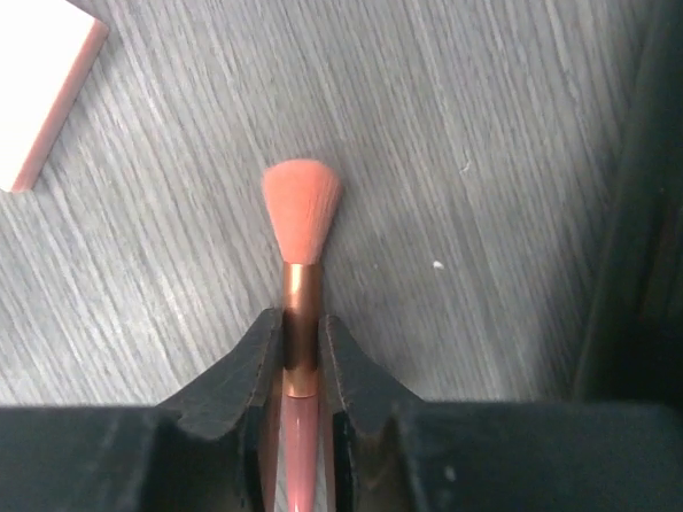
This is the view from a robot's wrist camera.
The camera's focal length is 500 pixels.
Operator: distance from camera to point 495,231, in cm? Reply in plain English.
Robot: Along the camera's viewing axis, point 495,231 is 15.0 cm out.
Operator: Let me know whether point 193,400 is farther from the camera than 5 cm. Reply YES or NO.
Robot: YES
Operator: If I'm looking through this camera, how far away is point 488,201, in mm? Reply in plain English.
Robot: The range from the camera to point 488,201 is 149 mm.
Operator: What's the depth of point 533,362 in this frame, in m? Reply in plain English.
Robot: The depth of point 533,362 is 0.158 m.
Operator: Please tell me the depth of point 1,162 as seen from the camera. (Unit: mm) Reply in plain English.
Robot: Seen from the camera, point 1,162 lies at a depth of 126 mm.
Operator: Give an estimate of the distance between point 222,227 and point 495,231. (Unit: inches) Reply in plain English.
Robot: In the real scene, point 222,227 and point 495,231 are separated by 3.2 in, point to point.
